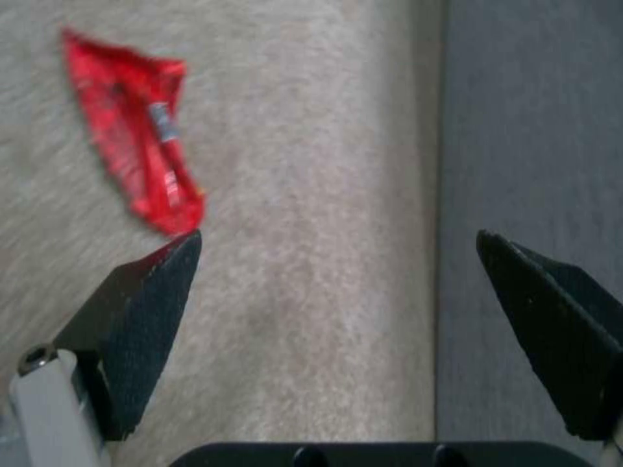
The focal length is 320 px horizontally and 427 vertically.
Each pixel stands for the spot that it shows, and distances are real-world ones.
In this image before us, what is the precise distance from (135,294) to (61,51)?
0.150 metres

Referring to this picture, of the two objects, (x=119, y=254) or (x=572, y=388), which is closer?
(x=572, y=388)

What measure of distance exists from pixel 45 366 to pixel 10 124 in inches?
5.50

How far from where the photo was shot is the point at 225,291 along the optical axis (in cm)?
21.8

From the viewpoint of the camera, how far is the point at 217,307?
213 millimetres

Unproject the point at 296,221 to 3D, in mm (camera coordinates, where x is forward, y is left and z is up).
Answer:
(271, 14, 7)

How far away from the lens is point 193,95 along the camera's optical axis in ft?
0.709

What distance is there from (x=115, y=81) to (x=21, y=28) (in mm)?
42

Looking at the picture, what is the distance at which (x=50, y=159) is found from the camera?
0.519 ft

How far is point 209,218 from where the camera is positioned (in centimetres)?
21.5

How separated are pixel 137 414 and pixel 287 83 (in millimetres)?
242

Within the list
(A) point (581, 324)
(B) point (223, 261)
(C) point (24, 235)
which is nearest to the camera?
(A) point (581, 324)

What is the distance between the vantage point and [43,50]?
161mm

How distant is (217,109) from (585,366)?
0.223m

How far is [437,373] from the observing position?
15.40 inches

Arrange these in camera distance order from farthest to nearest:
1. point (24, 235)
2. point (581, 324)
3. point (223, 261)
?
1. point (223, 261)
2. point (24, 235)
3. point (581, 324)

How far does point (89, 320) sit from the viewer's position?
72 millimetres

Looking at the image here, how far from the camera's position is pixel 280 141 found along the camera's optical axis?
267 mm

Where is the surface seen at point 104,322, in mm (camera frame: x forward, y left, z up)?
(71, 48, -15)

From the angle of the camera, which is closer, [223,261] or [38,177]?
[38,177]

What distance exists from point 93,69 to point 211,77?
0.252ft

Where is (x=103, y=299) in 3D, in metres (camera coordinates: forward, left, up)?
(0.078, 0.052, -0.013)

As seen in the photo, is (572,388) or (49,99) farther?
(49,99)
